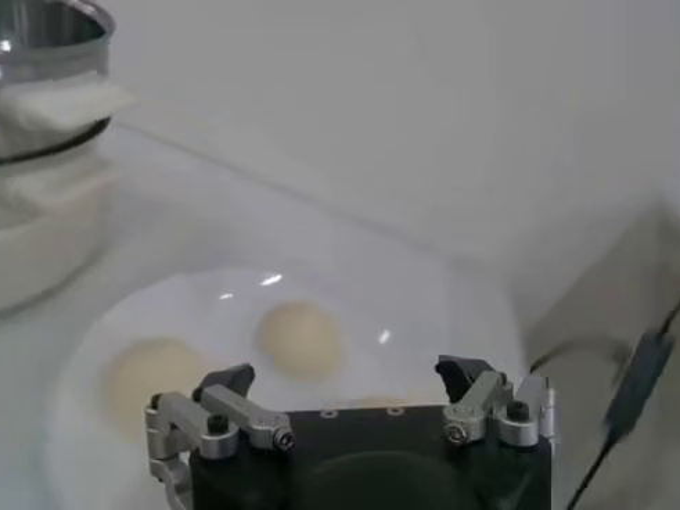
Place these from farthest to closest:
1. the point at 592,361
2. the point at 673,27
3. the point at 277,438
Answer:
the point at 592,361, the point at 673,27, the point at 277,438

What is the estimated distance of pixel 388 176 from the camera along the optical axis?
666mm

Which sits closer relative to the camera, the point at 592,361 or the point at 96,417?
the point at 96,417

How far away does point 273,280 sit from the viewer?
20.04 inches

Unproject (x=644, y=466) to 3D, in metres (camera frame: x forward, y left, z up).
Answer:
(0.514, -0.340, -0.236)

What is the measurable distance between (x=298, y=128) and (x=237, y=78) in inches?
4.28

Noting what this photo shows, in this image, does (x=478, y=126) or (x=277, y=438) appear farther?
(x=478, y=126)

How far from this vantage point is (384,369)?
0.47m

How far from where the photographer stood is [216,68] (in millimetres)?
639

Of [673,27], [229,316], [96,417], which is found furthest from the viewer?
[673,27]

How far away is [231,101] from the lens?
660 millimetres

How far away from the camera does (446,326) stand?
22.51 inches

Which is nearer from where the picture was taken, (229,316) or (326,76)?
(229,316)

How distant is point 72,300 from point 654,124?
0.67 metres

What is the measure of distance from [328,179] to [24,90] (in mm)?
445

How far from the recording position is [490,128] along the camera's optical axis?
59.8 centimetres

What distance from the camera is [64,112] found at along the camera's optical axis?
29.1 cm

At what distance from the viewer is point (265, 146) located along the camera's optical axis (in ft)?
2.25

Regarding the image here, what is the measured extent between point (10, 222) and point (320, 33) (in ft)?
1.39

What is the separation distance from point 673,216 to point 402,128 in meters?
0.35

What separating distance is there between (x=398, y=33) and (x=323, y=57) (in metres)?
0.10

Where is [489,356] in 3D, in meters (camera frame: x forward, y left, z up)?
(0.547, -0.178, -0.121)

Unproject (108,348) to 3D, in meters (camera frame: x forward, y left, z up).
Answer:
(0.363, 0.190, -0.076)
